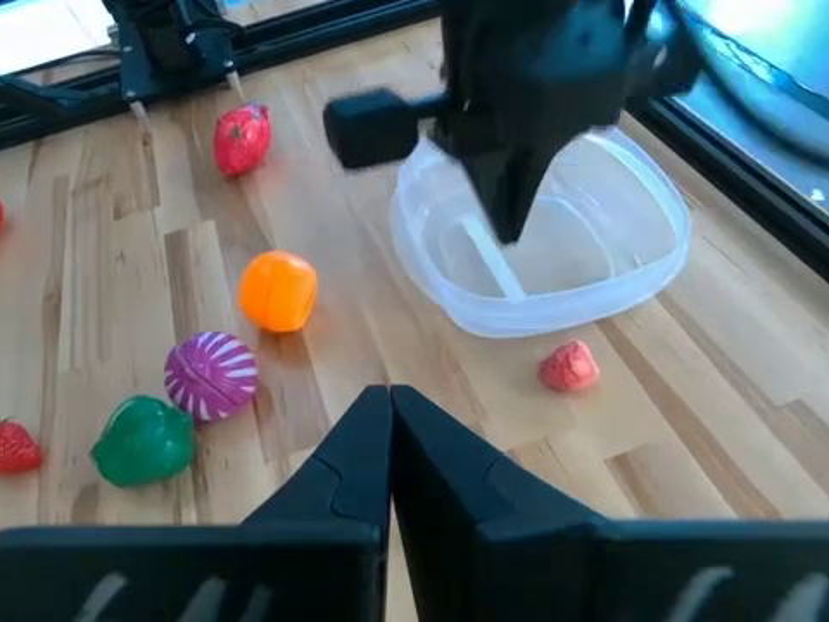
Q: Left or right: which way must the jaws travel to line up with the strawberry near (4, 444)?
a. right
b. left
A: b.
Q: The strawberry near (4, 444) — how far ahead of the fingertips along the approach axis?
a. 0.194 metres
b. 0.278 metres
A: a.
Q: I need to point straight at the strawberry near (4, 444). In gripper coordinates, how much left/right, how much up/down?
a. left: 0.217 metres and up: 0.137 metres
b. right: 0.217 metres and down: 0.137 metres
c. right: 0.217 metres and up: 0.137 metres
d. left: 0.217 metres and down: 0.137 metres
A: d.
